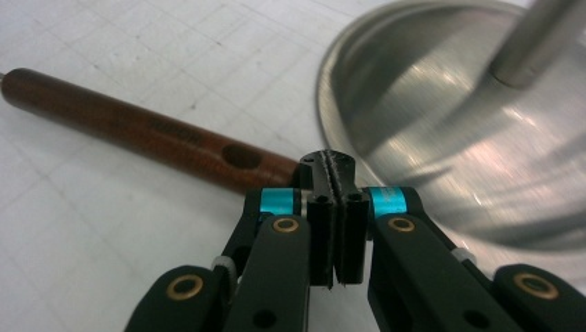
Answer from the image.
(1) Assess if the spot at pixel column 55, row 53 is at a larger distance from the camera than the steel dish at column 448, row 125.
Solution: yes
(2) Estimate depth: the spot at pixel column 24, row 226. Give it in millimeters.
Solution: I'd say 107 millimeters.
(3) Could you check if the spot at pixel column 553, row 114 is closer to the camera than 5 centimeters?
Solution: no
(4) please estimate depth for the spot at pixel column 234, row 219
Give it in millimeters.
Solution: The camera is 108 millimeters from the spot at pixel column 234, row 219.
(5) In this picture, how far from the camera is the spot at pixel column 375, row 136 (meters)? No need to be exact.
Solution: 0.12 meters from the camera.
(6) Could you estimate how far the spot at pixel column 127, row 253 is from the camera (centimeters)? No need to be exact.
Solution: About 10 centimeters.
